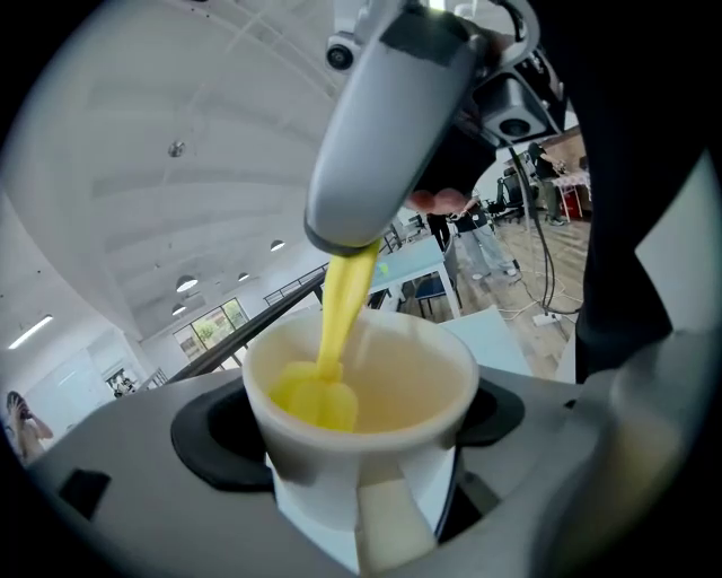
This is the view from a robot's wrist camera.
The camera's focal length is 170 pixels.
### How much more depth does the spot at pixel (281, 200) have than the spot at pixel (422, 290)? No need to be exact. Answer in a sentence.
The spot at pixel (281, 200) is more remote from the camera than the spot at pixel (422, 290) by 3.2 m.

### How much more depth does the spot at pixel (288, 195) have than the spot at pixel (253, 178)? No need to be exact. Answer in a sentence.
The spot at pixel (288, 195) is more remote from the camera than the spot at pixel (253, 178) by 1.6 m.

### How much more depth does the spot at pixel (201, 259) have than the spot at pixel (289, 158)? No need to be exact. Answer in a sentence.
The spot at pixel (201, 259) is more remote from the camera than the spot at pixel (289, 158) by 1.1 m.

